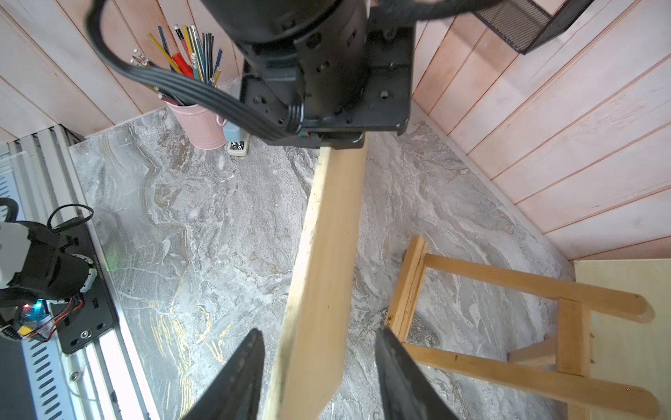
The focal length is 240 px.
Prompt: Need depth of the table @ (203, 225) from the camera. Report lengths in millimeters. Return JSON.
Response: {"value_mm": 437}

